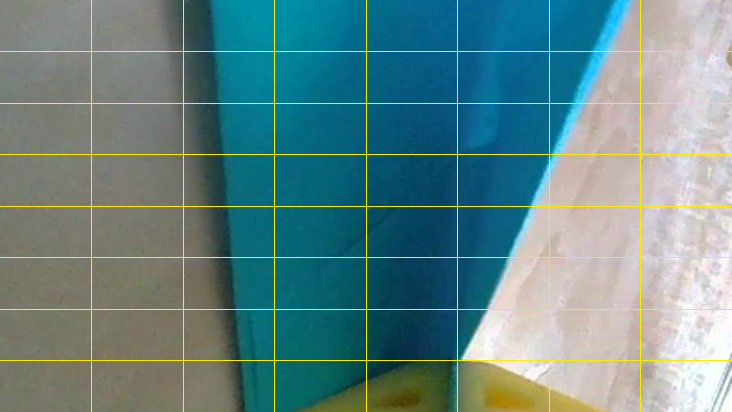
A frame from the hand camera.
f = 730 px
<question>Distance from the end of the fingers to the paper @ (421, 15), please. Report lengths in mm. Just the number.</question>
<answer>50</answer>
